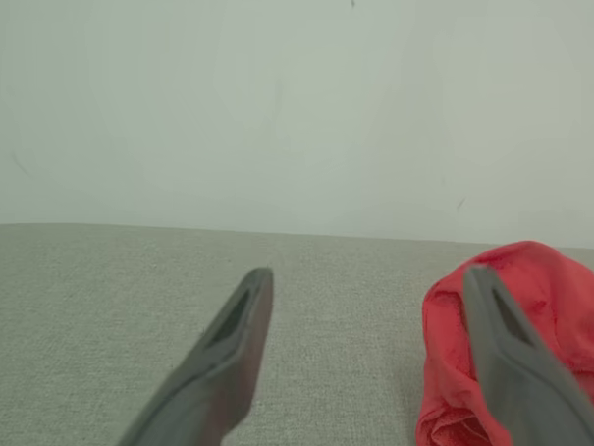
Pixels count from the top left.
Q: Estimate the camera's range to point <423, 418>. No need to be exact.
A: around 0.23 m
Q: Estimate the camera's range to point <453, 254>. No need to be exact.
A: around 0.47 m
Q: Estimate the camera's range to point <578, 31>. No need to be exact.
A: around 0.59 m
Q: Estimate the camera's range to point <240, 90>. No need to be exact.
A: around 0.61 m
